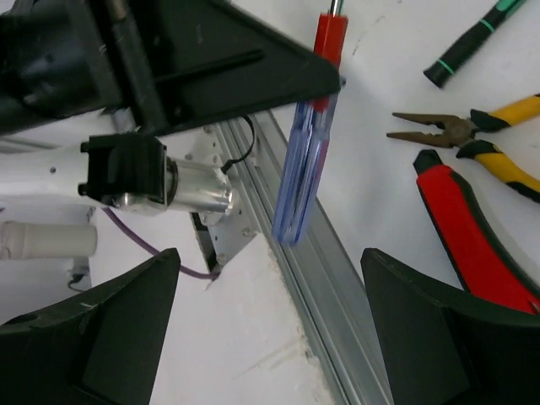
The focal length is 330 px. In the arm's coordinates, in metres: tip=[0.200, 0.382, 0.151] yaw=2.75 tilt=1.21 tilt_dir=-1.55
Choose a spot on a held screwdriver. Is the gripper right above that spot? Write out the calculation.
Held screwdriver: pixel (305, 160)
Spot straight below the gripper: (420, 259)
Offset right in the image ≈ 0.002 m
Offset up in the image ≈ 0.050 m
Image right, in the arm's axes = (cos(yaw), sin(yaw)) = (cos(2.75), sin(2.75)) = (-0.924, 0.382)
Image up, in the arm's axes = (-sin(yaw), cos(yaw)) = (-0.382, -0.924)
Move = offset right × image right + offset up × image up = 0.002 × (-0.924, 0.382) + 0.050 × (-0.382, -0.924) = (-0.021, -0.045) m
New position = tip + move = (0.200, 0.382) + (-0.021, -0.045) = (0.179, 0.337) m
Length of the move = √((-0.021)² + (-0.045)²) = 0.050 m
Lined up (within 0.02 m)? 0.050 ≥ 0.02, so no
